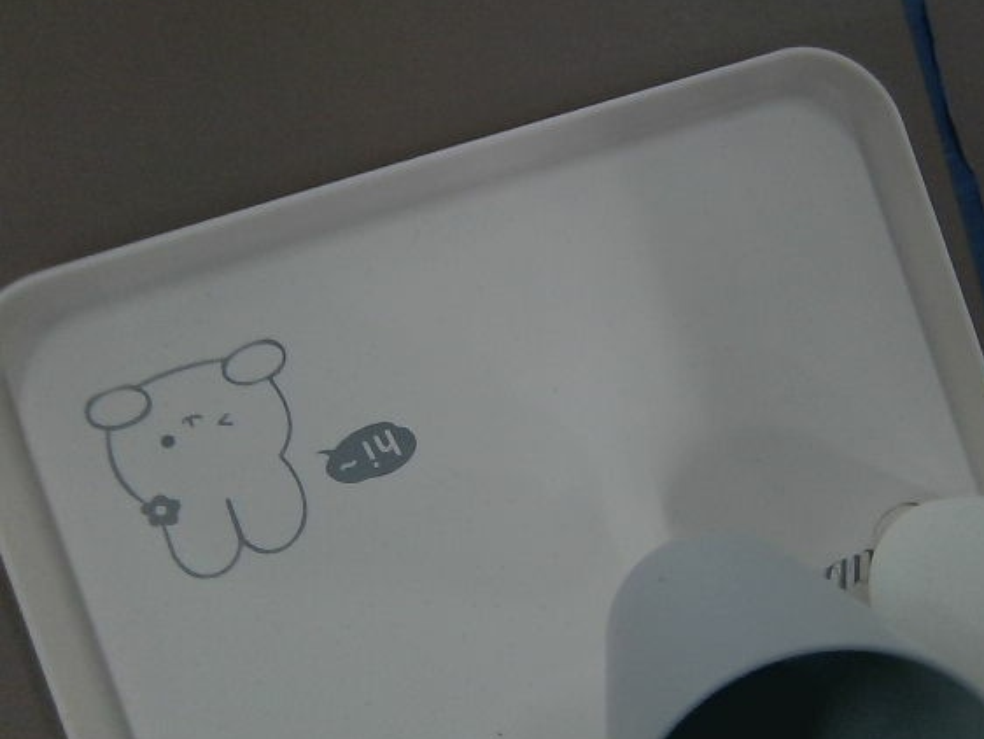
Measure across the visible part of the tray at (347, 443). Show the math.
Actual size: about 31.3 cm
Edge pixels: (25, 614), (968, 327)
Apparent size = sqrt((968 - 25)^2 + (614 - 327)^2) = 986 px
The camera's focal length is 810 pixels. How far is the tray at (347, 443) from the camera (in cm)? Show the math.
Distance from the camera = focal length * actual size / apparent size = 810 * 31.3 / 986 = 25.7 cm
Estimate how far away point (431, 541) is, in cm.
25.7
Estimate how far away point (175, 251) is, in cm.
24.6
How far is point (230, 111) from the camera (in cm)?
25.7
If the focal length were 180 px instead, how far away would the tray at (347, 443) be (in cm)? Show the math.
Distance from the camera = focal length * actual size / apparent size = 180 * 31.3 / 986 = 5.7 cm
